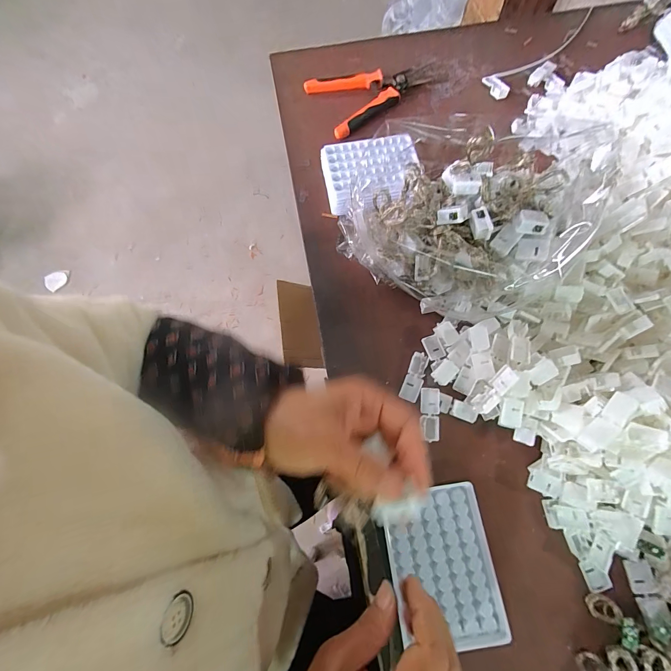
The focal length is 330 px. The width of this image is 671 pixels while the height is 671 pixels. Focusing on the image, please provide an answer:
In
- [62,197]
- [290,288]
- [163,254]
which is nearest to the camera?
[290,288]

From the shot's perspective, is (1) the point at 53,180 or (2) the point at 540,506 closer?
(2) the point at 540,506

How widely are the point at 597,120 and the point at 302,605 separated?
2.428 feet

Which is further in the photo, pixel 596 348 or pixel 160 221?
pixel 160 221

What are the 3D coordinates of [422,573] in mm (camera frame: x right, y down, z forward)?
(68, 185, 254)

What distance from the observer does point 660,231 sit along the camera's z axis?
1.157 feet

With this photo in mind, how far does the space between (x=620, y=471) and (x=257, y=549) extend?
327 millimetres

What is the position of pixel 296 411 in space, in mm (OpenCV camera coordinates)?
(-27, 53, 227)

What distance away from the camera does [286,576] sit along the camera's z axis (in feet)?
0.997

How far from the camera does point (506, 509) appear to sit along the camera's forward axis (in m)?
0.330

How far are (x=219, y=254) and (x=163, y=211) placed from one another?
13.71 inches

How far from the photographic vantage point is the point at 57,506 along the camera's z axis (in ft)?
0.552

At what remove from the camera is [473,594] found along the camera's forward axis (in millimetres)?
301

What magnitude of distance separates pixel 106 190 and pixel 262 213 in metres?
0.729

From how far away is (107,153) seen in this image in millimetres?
1510

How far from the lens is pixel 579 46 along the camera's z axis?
1.878 ft

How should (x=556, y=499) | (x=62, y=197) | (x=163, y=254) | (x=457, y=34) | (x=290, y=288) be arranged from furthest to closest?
(x=62, y=197)
(x=163, y=254)
(x=290, y=288)
(x=457, y=34)
(x=556, y=499)

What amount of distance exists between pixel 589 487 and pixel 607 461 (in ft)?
0.098

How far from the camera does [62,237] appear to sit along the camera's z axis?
1368 mm

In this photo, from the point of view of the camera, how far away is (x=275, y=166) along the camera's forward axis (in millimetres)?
1503

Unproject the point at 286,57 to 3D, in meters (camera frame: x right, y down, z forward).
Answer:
(-0.086, -0.489, 0.574)

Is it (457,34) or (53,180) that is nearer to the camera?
(457,34)

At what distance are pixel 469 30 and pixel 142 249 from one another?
4.156ft
